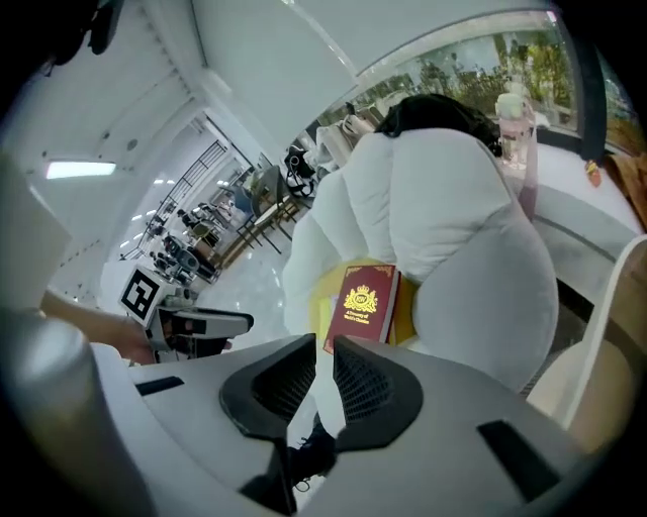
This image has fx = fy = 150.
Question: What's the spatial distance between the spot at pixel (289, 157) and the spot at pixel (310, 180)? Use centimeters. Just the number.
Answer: 30.3

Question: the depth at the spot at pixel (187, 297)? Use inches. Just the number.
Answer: 7.5

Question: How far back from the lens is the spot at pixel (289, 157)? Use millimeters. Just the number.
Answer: 1258

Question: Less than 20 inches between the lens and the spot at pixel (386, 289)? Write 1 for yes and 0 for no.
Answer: 1

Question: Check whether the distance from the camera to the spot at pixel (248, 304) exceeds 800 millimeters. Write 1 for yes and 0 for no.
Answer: 1

